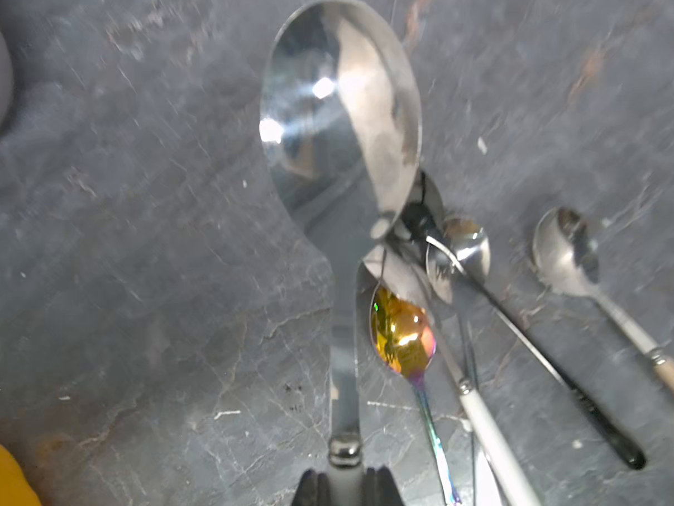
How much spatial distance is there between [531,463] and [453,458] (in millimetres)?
42

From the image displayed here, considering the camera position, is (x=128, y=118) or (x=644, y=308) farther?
(x=128, y=118)

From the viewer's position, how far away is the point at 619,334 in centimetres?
20.5

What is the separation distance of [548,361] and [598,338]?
0.032 m

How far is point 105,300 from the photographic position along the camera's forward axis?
21.8cm

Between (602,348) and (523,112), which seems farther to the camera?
(523,112)

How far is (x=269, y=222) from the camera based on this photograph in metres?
0.223

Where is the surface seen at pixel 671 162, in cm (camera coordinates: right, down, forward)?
(20.0, -5.0, 22.2)

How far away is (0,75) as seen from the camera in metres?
0.210

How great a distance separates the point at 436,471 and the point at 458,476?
0.012 metres

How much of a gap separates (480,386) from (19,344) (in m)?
0.262

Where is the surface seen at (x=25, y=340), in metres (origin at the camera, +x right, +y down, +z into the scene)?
(-0.178, 0.047, 0.215)

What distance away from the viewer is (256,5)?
24.9 centimetres

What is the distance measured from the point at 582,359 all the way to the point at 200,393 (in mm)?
214

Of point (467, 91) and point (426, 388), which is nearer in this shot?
point (426, 388)

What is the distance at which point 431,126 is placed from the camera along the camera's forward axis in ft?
0.758

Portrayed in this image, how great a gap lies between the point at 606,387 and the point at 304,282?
0.580 ft

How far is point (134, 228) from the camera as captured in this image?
8.87 inches

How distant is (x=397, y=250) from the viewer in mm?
218

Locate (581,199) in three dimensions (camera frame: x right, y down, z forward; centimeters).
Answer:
(14.4, -2.9, 22.0)

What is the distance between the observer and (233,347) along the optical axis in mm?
211
